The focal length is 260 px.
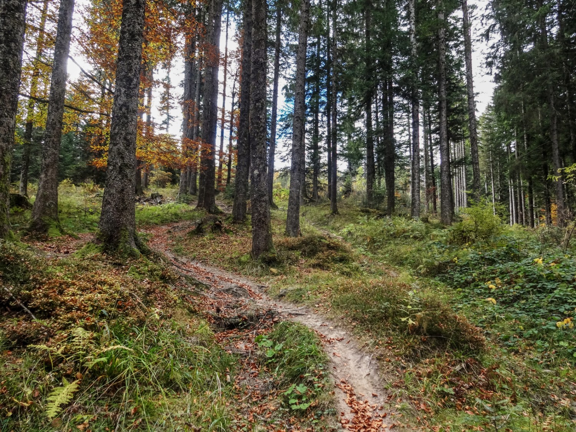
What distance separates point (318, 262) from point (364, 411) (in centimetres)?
563

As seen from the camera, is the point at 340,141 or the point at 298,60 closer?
the point at 298,60

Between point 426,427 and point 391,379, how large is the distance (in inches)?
30.1

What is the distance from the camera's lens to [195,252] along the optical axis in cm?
996

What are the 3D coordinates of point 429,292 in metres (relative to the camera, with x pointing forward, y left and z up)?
(5.75, -3.14, -1.71)

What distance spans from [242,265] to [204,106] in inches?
466

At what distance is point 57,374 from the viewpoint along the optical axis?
231 centimetres

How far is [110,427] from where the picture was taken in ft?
7.06

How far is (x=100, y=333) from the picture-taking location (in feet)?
9.65

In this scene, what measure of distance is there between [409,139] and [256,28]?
759 inches

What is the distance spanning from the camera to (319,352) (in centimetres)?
381

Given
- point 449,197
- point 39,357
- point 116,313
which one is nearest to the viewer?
point 39,357

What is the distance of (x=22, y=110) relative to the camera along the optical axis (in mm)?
12273

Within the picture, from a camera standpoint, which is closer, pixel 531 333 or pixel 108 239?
pixel 531 333

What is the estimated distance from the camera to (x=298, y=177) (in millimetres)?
11562

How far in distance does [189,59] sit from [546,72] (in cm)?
2122

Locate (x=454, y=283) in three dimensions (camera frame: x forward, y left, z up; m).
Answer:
(6.71, -4.33, -1.76)

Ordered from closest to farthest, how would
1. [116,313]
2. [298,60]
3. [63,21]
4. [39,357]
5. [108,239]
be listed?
[39,357]
[116,313]
[108,239]
[63,21]
[298,60]

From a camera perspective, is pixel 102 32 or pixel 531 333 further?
pixel 102 32

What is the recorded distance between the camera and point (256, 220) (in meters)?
8.48

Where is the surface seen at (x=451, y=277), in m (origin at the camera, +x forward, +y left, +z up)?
(7.18, -4.54, -1.71)

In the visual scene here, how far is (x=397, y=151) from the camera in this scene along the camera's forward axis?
78.4 feet

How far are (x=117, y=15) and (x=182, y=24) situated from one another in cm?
281
